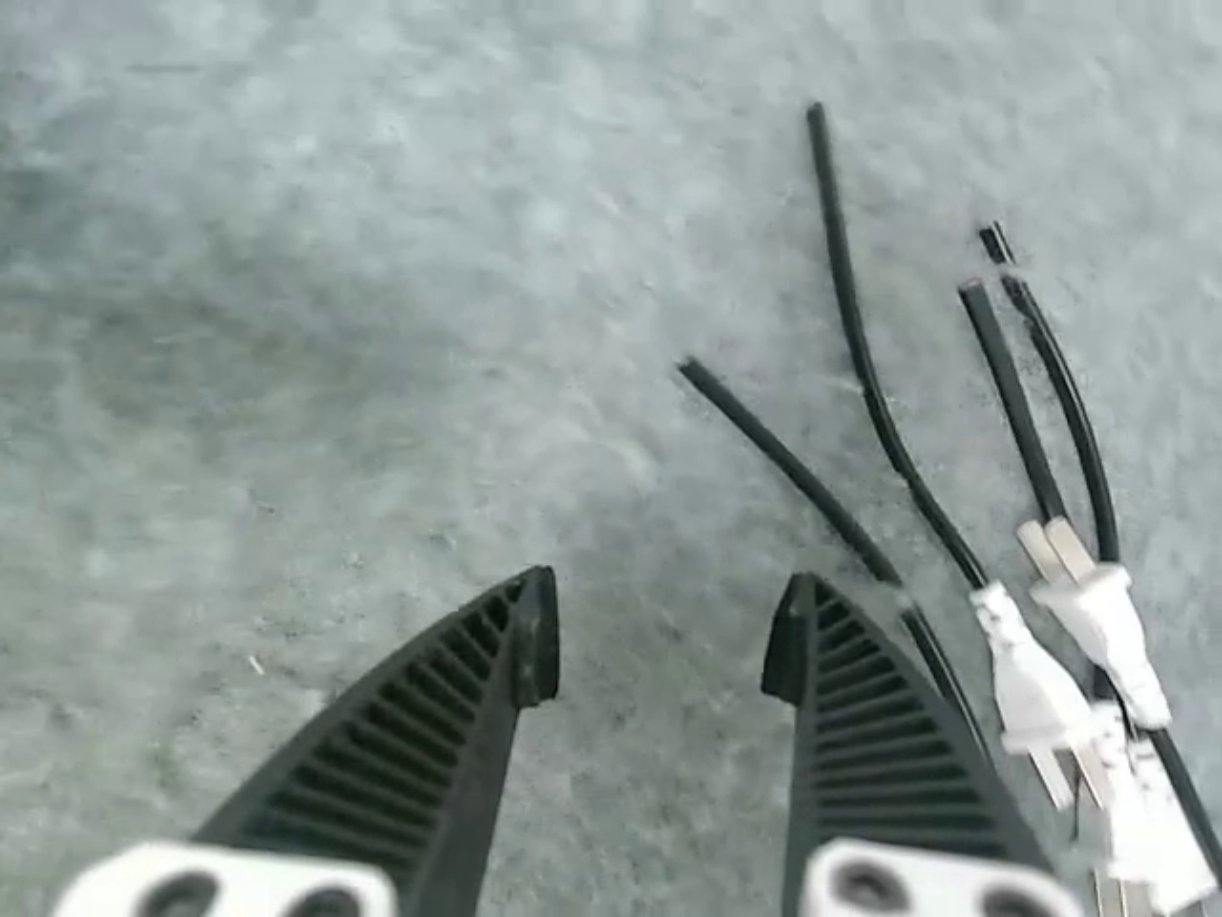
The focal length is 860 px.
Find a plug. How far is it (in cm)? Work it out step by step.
Pixel: (1041, 702)
Opposite edges: (998, 705), (1078, 688)
Apparent span = √((1078 - 998)² + (705 - 688)²) = 82 px
Physical span ≈ 1.8 cm
Distance from the camera = focal length · physical span / apparent span = 860 · 1.8 / 82 = 18.9 cm
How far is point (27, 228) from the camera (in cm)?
16.2
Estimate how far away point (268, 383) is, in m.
0.173
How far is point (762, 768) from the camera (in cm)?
19.5
